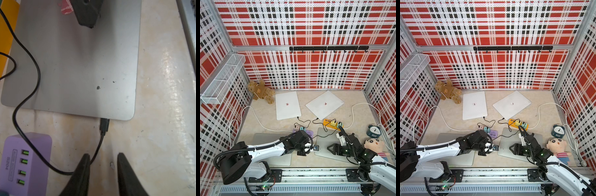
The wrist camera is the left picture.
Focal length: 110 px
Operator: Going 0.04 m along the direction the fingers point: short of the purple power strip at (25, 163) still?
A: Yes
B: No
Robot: B: No
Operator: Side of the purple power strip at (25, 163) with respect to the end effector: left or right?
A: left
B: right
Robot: A: left
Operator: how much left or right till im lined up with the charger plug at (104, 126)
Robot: 0.003 m to the right
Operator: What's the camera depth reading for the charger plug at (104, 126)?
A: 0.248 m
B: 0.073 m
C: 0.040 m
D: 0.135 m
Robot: D: 0.135 m
